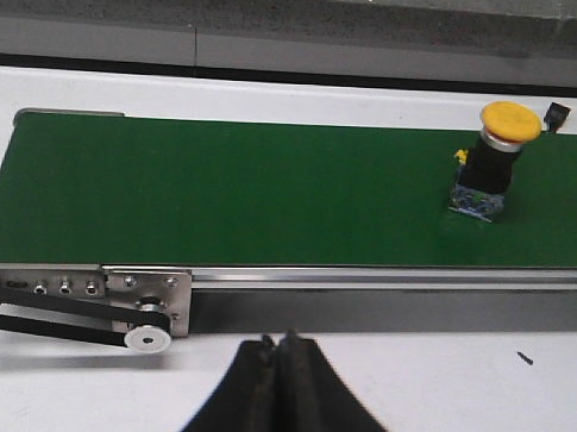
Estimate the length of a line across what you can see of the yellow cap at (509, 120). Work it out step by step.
True size ≈ 3.8 cm
Edge pixels: (482, 112), (540, 131)
Size in pixels = sqrt((540 - 482)^2 + (131 - 112)^2) = 61 px
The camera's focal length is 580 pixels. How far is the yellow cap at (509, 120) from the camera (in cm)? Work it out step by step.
Depth = focal length * true size / size in pixels = 580 * 3.8 / 61 = 36.1 cm
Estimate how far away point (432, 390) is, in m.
0.39
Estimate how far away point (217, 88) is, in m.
0.61
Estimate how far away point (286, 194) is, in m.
0.41
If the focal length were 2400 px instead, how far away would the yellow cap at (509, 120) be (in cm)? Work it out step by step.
Depth = focal length * true size / size in pixels = 2400 * 3.8 / 61 = 149.5 cm
